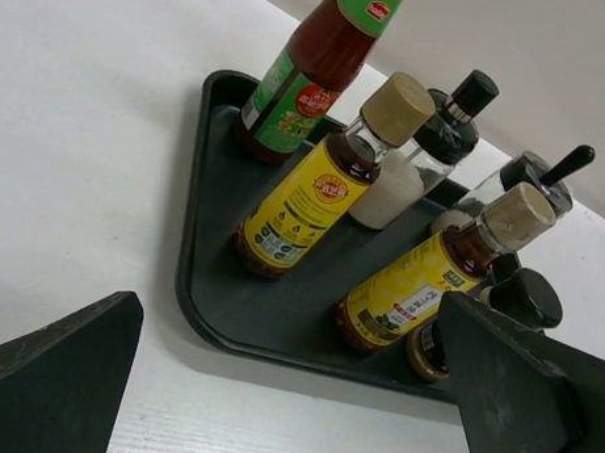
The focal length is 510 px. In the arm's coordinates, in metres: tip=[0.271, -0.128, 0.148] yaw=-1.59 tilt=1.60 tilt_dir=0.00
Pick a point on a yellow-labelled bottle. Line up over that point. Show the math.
Yellow-labelled bottle: pixel (332, 176)
Going straight down, the gripper lands at: (123, 445)
Error right in the picture ≈ 0.049 m
Error up in the picture ≈ 0.121 m
Picture right, in the arm's axes = (cos(yaw), sin(yaw)) = (cos(-1.59), sin(-1.59)) = (-0.019, -1.000)
Picture up, in the arm's axes = (-sin(yaw), cos(yaw)) = (1.000, -0.019)
Move = error right × picture right + error up × picture up = 0.049 × (-0.019, -1.000) + 0.121 × (1.000, -0.019) = (0.120, -0.051) m
Goal = tip + move = (0.271, -0.128) + (0.120, -0.051) = (0.391, -0.179) m
Length of the move = √(0.120² + (-0.051)²) = 0.130 m
Lined up before the move (within 0.02 m)? 0.130 ≥ 0.02, so no
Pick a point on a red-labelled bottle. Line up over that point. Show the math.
Red-labelled bottle: pixel (320, 61)
Going straight down, the gripper lands at: (123, 445)
Error right in the picture ≈ 0.040 m
Error up in the picture ≈ 0.223 m
Picture right, in the arm's axes = (cos(yaw), sin(yaw)) = (cos(-1.59), sin(-1.59)) = (-0.019, -1.000)
Picture up, in the arm's axes = (-sin(yaw), cos(yaw)) = (1.000, -0.019)
Move = error right × picture right + error up × picture up = 0.040 × (-0.019, -1.000) + 0.223 × (1.000, -0.019) = (0.222, -0.044) m
Goal = tip + move = (0.271, -0.128) + (0.222, -0.044) = (0.493, -0.172) m
Length of the move = √(0.222² + (-0.044)²) = 0.226 m
Lined up before the move (within 0.02 m)? 0.226 ≥ 0.02, so no
